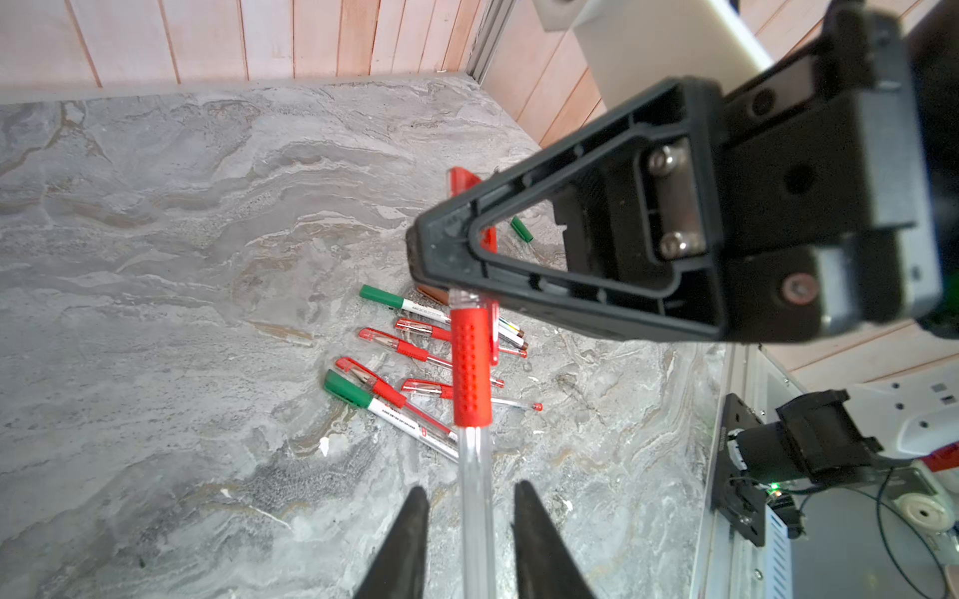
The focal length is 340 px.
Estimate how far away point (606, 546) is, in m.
0.314
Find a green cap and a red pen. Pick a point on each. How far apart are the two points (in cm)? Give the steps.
Green cap: pixel (337, 385), depth ≈ 27.0 cm
Red pen: pixel (391, 342), depth ≈ 31.1 cm
Offset in the image plane ≈ 4.4 cm
Depth offset = 31.1 - 27.0 = 4.1 cm
Straight-line distance = sqrt(offset in the image plane^2 + depth offset^2) = sqrt(4.4^2 + 4.1^2) = 6.0 cm
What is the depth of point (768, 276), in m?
0.083
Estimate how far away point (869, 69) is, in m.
0.073
